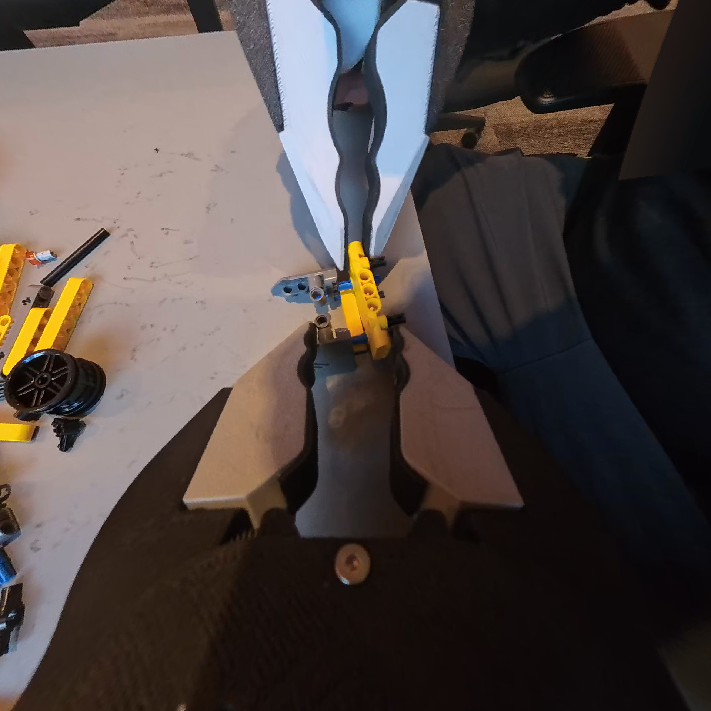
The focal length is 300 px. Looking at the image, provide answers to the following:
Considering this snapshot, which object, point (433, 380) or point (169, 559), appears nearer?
point (169, 559)

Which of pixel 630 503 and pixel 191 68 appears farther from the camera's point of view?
pixel 191 68

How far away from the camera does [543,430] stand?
241 millimetres

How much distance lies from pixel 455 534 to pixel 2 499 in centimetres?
20.5

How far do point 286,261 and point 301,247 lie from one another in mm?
13

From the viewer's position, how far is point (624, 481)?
0.210 m

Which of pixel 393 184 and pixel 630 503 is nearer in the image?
pixel 393 184

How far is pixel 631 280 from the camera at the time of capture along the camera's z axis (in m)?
0.208

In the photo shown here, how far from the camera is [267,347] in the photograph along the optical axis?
166 millimetres

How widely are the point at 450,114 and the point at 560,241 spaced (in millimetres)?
982

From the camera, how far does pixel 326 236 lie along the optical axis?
0.148 metres

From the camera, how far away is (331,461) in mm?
147

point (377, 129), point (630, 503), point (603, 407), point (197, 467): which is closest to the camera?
point (197, 467)

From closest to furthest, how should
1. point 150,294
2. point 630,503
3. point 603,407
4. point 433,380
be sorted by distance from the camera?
1. point 433,380
2. point 150,294
3. point 630,503
4. point 603,407

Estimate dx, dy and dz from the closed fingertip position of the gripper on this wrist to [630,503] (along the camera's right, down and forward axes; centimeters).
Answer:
(18.9, 11.7, 5.3)

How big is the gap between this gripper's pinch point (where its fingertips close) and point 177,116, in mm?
222

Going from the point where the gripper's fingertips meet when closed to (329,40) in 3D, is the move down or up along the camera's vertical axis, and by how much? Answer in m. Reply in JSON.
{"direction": "up", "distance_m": 0.105}

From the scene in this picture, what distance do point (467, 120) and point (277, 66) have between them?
3.911 ft

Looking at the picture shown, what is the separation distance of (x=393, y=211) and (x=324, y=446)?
12.0 centimetres

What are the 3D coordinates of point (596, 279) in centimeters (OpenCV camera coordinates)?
(18.9, -5.9, 23.4)

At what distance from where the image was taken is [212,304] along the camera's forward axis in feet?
0.571

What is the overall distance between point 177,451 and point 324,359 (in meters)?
0.083

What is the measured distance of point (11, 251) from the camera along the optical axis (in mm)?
176

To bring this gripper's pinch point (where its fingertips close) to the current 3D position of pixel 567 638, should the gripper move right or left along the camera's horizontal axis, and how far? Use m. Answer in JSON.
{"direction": "right", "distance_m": 0.030}

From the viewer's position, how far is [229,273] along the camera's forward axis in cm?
18.1

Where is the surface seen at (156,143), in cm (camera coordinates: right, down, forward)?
(-14.3, -15.2, 21.4)

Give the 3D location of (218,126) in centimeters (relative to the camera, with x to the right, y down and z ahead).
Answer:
(-10.1, -16.8, 21.9)
